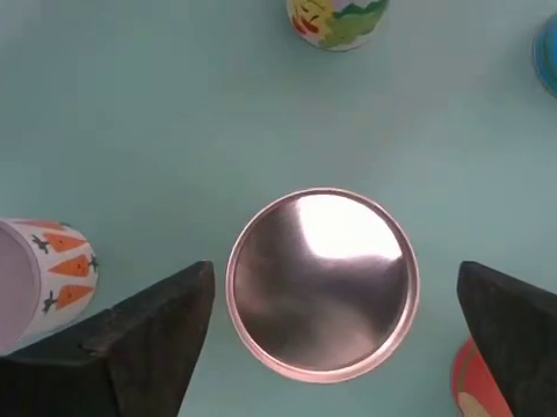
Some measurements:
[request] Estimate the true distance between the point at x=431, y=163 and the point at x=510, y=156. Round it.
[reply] 0.05 m
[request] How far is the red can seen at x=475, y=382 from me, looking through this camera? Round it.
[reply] 0.20 m
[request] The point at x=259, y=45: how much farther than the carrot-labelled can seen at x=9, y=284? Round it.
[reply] 0.06 m
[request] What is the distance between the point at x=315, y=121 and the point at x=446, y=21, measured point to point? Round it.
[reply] 0.11 m
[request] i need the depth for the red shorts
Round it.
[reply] not in frame
